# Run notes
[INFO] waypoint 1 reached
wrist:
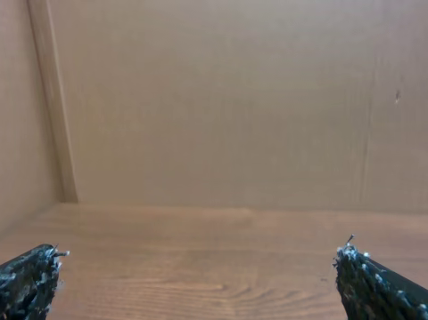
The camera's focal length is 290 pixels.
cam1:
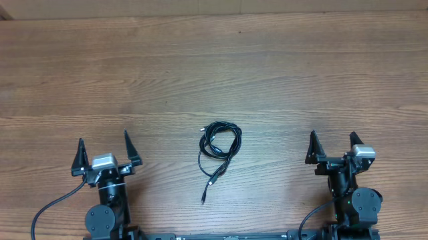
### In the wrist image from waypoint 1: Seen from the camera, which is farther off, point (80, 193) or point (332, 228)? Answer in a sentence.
Out of point (80, 193) and point (332, 228), the one further from the camera is point (80, 193).

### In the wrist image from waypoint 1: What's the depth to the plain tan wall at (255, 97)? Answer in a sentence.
By my estimate, the plain tan wall at (255, 97) is 59.2 cm from the camera.

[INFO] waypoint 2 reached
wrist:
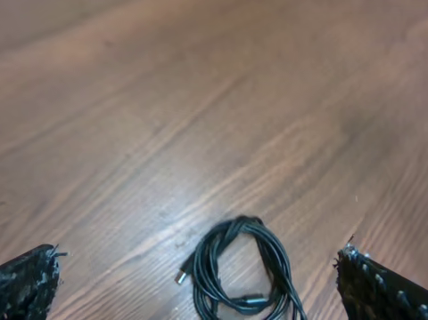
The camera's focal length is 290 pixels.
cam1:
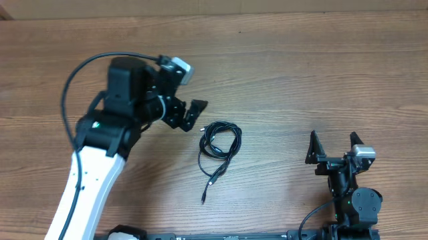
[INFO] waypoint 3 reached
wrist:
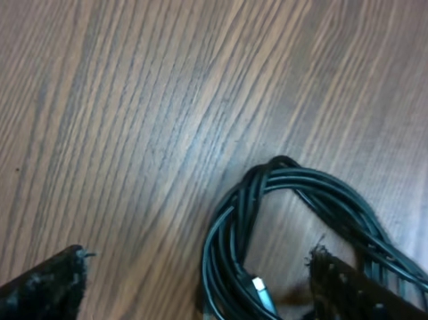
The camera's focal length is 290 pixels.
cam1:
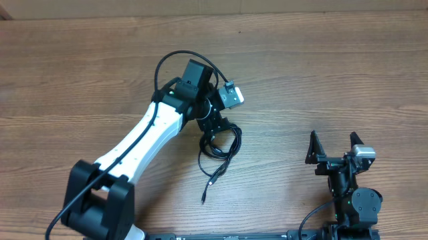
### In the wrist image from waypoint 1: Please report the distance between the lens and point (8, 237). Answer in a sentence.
The depth of point (8, 237) is 58.6 cm.

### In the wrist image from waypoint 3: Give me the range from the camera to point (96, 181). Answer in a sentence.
The z-distance from the camera to point (96, 181) is 21.3 cm.

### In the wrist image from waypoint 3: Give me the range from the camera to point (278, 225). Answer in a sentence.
The image puts point (278, 225) at a depth of 20.3 cm.

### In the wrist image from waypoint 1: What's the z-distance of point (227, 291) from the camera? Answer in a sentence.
The image puts point (227, 291) at a depth of 40.3 cm.

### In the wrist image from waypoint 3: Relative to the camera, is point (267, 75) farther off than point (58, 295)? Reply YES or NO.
YES

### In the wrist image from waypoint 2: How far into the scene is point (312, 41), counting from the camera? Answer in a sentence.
The depth of point (312, 41) is 54.2 cm.

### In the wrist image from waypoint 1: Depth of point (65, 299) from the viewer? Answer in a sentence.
The range from the camera to point (65, 299) is 40.7 cm.

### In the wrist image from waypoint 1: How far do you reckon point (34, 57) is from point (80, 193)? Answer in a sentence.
As the crow flies, point (34, 57) to point (80, 193) is 34.5 cm.

